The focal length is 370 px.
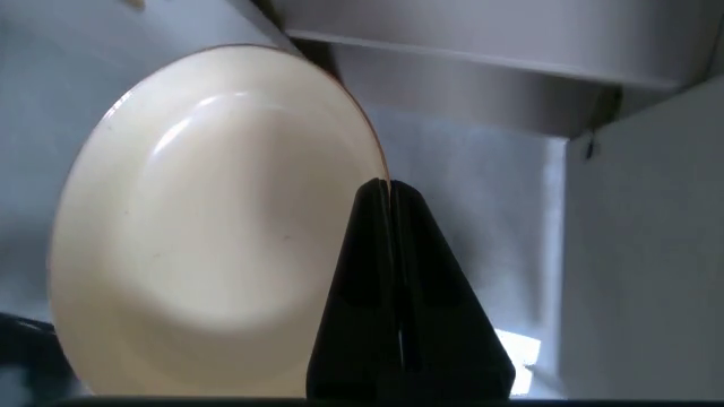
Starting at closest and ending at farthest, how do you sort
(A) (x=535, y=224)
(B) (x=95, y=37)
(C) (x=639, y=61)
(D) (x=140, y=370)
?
1. (D) (x=140, y=370)
2. (C) (x=639, y=61)
3. (B) (x=95, y=37)
4. (A) (x=535, y=224)

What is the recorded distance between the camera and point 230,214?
16.7 centimetres

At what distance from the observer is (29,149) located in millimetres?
583

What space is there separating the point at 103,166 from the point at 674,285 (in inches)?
15.31

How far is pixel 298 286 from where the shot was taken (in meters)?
0.156

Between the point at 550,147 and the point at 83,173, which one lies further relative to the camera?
the point at 550,147

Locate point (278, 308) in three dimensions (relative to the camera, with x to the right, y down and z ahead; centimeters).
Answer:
(-3.4, 4.4, 15.6)

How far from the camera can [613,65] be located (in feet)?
1.089

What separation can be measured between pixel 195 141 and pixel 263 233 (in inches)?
2.14

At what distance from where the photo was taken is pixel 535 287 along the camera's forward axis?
71.4 cm

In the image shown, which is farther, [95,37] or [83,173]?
[95,37]

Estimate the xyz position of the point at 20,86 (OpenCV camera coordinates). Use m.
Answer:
(-0.500, -0.171, 0.549)

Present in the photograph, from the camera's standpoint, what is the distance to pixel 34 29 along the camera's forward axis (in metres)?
0.538

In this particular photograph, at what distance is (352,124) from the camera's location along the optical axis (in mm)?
143

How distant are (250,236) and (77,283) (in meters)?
0.070

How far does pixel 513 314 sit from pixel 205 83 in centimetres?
72.2

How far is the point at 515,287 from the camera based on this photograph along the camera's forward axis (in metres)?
0.723

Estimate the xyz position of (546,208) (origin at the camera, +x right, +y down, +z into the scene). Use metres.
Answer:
(0.354, 0.012, 0.706)

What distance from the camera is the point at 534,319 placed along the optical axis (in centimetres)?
71.5

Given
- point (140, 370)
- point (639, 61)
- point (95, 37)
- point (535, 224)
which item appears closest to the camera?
point (140, 370)

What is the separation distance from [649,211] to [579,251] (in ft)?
0.568

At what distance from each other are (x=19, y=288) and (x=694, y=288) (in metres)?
0.895

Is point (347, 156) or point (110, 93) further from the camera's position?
point (110, 93)
